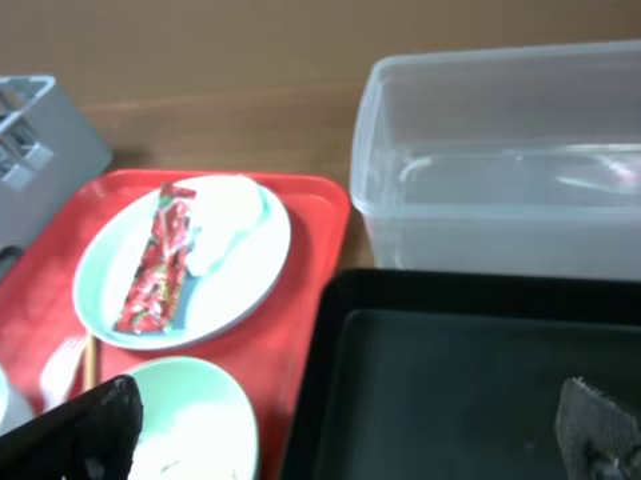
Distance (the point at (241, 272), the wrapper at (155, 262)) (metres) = 0.072
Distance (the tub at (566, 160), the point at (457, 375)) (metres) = 0.241
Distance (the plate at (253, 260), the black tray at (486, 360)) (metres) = 0.201
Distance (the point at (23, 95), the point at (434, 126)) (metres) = 0.445
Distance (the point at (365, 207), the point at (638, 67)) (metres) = 0.261
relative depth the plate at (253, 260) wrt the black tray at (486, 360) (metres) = 0.090
